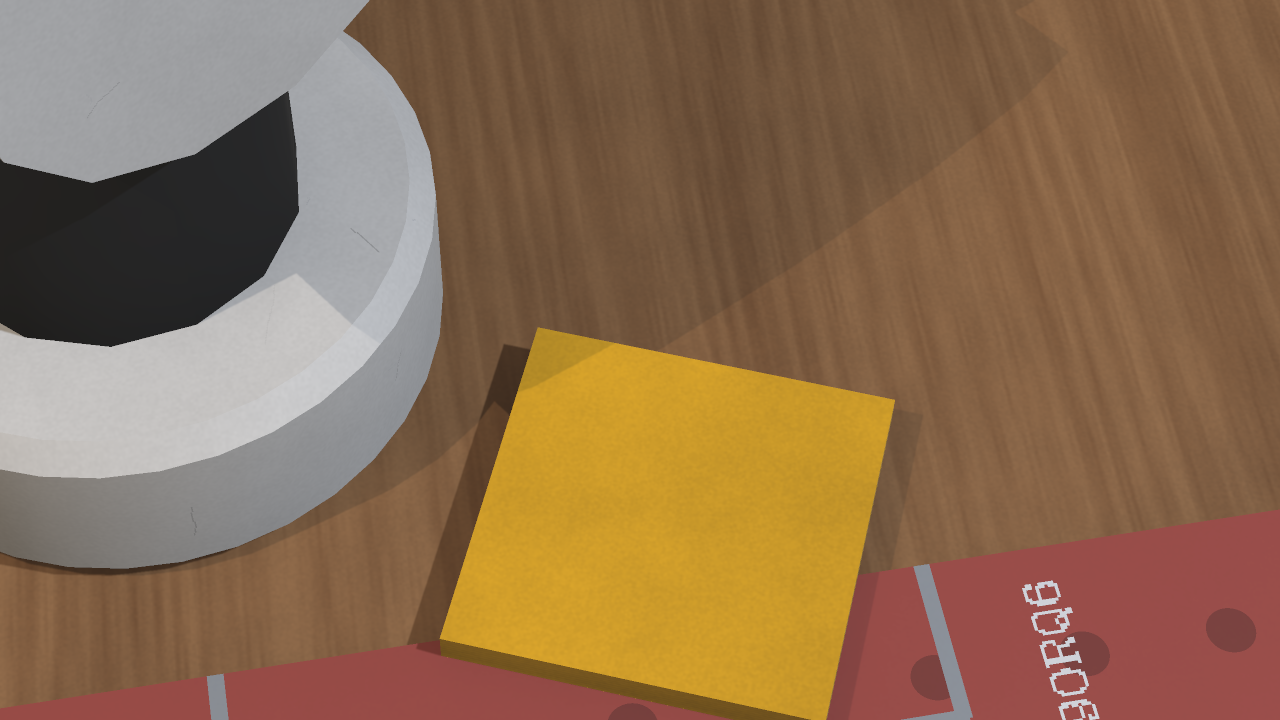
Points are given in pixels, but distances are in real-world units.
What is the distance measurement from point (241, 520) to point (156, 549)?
0.014m

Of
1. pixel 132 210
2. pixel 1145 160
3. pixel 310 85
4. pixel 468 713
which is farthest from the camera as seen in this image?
pixel 1145 160

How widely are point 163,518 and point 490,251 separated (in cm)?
8.3

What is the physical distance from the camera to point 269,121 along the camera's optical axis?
0.396 m

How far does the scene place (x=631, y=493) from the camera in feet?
1.392

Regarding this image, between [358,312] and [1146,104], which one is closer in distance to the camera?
[358,312]

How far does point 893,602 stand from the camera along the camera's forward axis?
0.420 m

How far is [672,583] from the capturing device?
415mm

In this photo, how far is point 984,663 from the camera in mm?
414

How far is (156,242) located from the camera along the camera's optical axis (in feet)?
1.279

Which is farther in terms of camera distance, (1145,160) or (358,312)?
(1145,160)

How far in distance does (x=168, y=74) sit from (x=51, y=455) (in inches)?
3.13

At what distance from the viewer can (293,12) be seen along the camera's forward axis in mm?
354

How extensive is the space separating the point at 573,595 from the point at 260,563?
2.05 inches

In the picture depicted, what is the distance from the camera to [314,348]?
40.7 centimetres

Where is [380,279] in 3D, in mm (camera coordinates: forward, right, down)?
(414, -41, -13)

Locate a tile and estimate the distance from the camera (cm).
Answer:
[671,531], 42.0 cm

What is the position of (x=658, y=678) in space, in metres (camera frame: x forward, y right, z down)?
(0.405, 0.003, 0.049)
